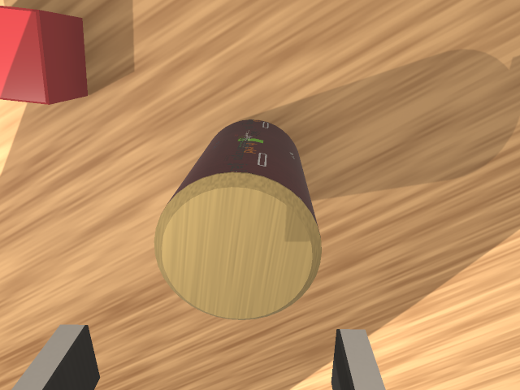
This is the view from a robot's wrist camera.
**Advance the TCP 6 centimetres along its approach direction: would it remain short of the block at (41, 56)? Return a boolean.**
True

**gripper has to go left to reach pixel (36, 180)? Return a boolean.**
True

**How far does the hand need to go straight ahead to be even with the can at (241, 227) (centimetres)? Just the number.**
4.9

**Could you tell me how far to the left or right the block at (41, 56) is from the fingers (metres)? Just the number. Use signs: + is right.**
-0.104

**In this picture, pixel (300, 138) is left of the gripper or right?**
right

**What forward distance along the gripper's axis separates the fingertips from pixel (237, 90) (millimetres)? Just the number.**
172

